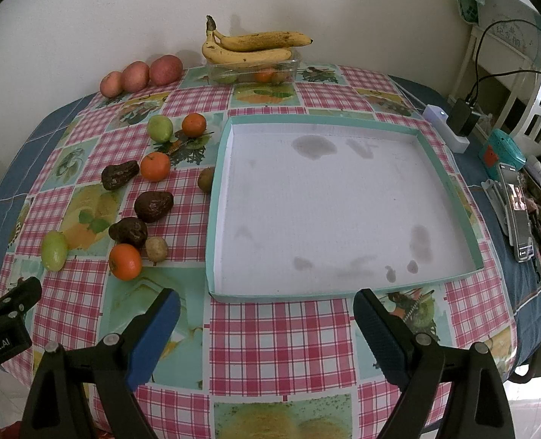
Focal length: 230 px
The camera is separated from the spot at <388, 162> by 29 centimetres.
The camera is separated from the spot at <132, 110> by 37 centimetres.
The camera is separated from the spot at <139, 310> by 19 centimetres.
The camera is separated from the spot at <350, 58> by 47 centimetres.
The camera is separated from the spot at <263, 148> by 30 centimetres.
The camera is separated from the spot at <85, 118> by 38 centimetres.
